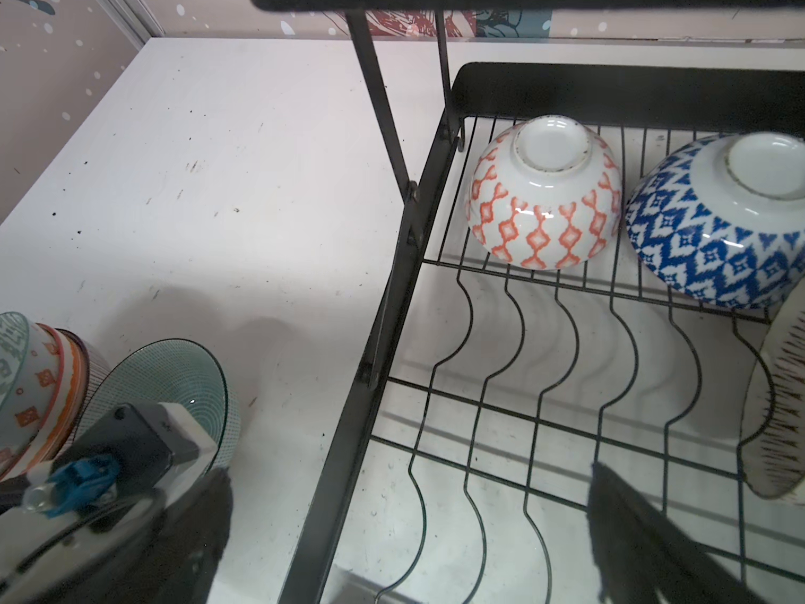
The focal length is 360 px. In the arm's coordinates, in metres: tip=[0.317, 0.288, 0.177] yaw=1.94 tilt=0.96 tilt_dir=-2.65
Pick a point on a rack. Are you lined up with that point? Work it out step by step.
Rack: pixel (379, 347)
Where the gripper would land if it went straight down: (454, 484)
Error right in the picture ~ -0.038 m
Error up in the picture ~ 0.069 m
Picture right, in the arm's axes = (cos(yaw), sin(yaw)) = (cos(1.94), sin(1.94)) = (-0.361, 0.933)
Picture up, in the arm's axes = (-sin(yaw), cos(yaw)) = (-0.933, -0.361)
Move = error right * picture right + error up * picture up = -0.038 * (-0.361, 0.933) + 0.069 * (-0.933, -0.361) = (-0.051, -0.060) m
Goal = tip + move = (0.317, 0.288) + (-0.051, -0.060) = (0.266, 0.228) m
Length of the move = sqrt((-0.051)**2 + (-0.060)**2) = 0.079 m
Lined up (within 0.02 m)? 0.079 >= 0.02, so no
